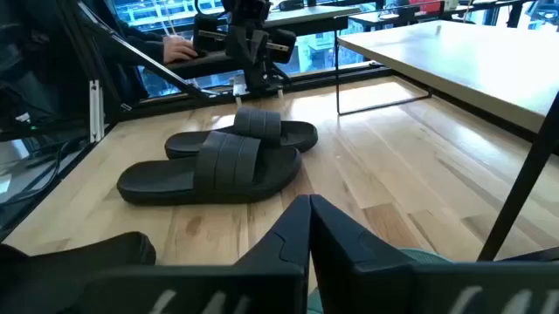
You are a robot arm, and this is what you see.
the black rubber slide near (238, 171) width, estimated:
9 centimeters
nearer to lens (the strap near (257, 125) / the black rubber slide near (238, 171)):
the black rubber slide
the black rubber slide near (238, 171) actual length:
25 centimeters
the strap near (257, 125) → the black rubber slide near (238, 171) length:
11 centimeters
